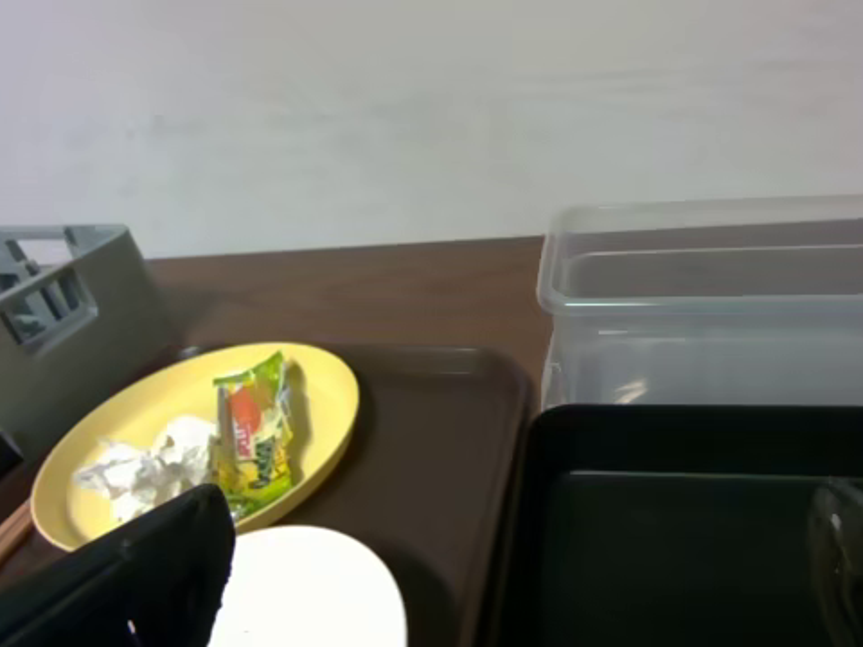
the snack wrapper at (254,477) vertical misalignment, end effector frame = 147 mm down
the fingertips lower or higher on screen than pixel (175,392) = lower
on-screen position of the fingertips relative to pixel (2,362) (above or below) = below
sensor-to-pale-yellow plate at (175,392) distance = 408 mm
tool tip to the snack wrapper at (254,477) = 281 mm
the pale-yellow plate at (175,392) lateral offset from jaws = 236 mm to the left
